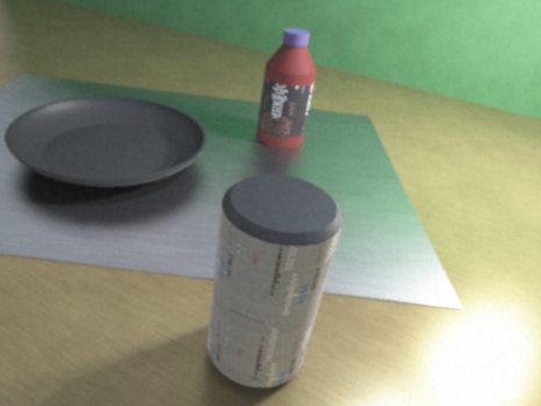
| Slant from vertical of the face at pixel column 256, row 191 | 90° |
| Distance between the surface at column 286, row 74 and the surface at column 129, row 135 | 20.2cm |
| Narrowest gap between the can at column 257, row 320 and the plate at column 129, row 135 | 16.7cm |
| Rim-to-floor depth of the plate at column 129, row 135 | 2.4cm |
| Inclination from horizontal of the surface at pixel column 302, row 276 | 90° |
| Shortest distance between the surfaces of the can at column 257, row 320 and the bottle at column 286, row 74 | 29.6cm |
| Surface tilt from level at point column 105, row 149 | 0° |
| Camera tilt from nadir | 58° |
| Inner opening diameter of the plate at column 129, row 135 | 20.7cm |
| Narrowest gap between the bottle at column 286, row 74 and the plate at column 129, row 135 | 8.3cm |
